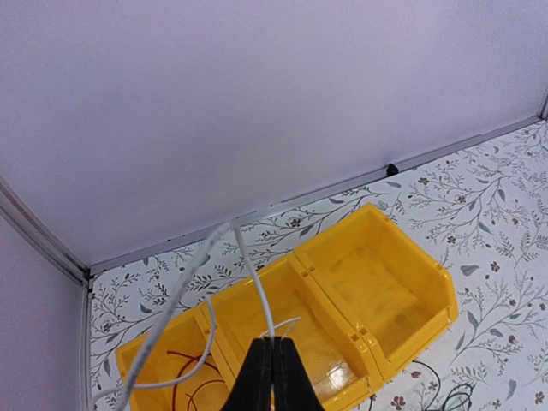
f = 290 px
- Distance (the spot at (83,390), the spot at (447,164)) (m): 0.74
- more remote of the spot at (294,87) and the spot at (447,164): spot at (447,164)
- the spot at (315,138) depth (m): 0.43
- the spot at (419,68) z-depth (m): 0.39
